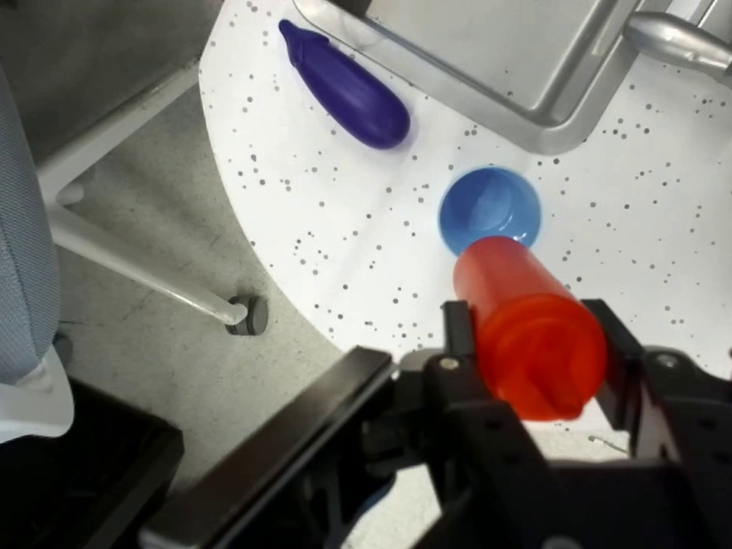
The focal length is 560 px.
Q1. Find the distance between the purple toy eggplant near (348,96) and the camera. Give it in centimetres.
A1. 28.5 centimetres

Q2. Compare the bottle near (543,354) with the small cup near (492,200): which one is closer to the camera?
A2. the bottle

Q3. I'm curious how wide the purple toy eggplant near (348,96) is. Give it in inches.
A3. 1.1 inches

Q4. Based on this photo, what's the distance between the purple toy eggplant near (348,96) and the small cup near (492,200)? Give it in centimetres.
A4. 9.7 centimetres

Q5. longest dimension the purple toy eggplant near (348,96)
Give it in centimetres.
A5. 7.8 centimetres

